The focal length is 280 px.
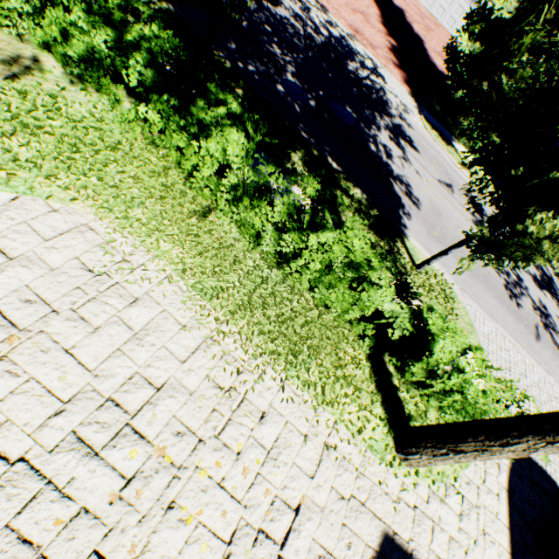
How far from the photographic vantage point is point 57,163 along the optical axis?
4.36 metres

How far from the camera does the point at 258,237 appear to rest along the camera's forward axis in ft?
17.5

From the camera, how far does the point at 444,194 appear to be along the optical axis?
38.4 feet

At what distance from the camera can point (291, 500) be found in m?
3.83

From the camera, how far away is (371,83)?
1377cm

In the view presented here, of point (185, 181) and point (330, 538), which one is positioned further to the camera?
point (185, 181)

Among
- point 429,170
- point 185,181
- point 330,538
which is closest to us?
point 330,538

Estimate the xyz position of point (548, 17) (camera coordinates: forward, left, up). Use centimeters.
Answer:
(1300, -1249, 1221)

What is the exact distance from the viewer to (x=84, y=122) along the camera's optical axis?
5.00 m

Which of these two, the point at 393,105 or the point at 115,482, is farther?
the point at 393,105

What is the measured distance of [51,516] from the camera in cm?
277

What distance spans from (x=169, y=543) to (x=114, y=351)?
2249 millimetres

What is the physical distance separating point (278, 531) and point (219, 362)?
7.45 ft

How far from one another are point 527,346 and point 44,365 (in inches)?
483

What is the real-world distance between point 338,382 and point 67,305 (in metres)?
4.34

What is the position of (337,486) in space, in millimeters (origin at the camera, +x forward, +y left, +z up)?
(4207, -874, -3122)

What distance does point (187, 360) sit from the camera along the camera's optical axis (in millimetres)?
4016

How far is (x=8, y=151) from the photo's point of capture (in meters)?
4.12

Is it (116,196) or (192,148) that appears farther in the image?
(192,148)

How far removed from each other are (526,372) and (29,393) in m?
11.4

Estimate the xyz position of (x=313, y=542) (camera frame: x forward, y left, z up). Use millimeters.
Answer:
(3725, -448, -3509)

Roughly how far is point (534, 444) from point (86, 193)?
7030 mm

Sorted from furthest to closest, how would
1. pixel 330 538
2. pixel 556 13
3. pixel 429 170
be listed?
pixel 556 13
pixel 429 170
pixel 330 538
